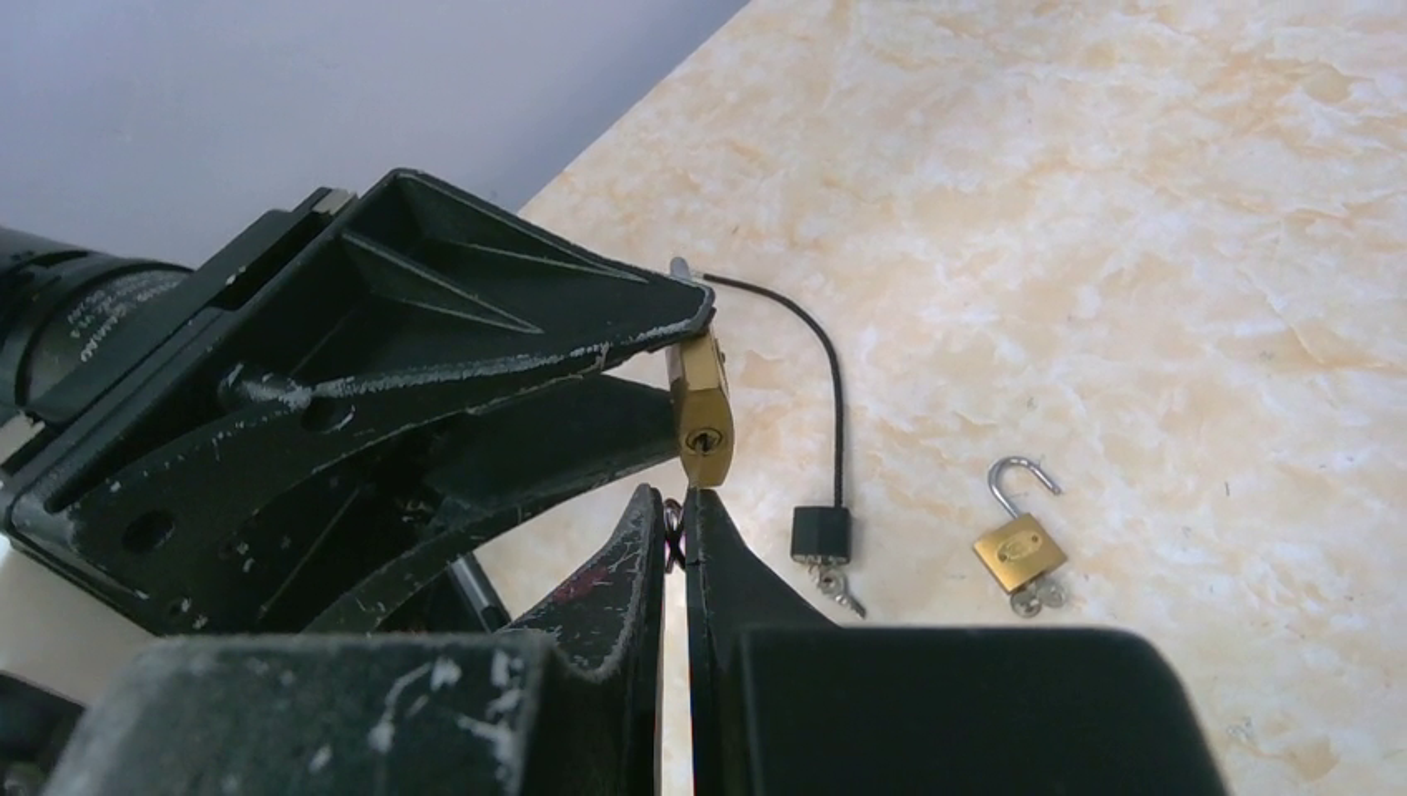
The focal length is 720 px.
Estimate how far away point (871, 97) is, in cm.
58.8
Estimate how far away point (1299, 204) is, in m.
0.422
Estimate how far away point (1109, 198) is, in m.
0.469
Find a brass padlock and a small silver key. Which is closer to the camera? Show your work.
Brass padlock: pixel (1017, 551), depth ≈ 38.2 cm
Small silver key: pixel (833, 581), depth ≈ 42.2 cm
Comparison: 38.2 < 42.2
Answer: brass padlock
